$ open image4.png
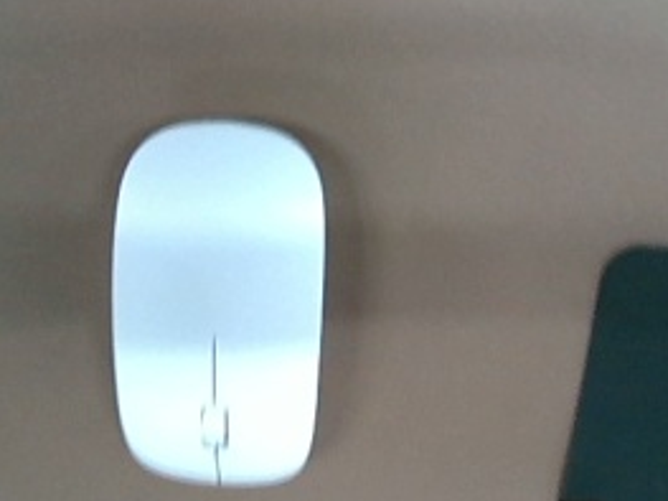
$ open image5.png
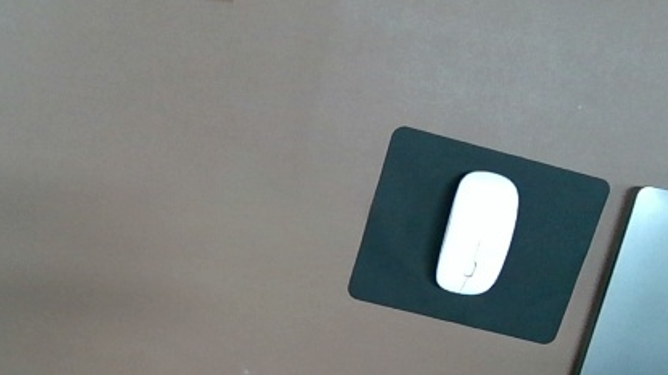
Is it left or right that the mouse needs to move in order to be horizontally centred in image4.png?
right
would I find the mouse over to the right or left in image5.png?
right
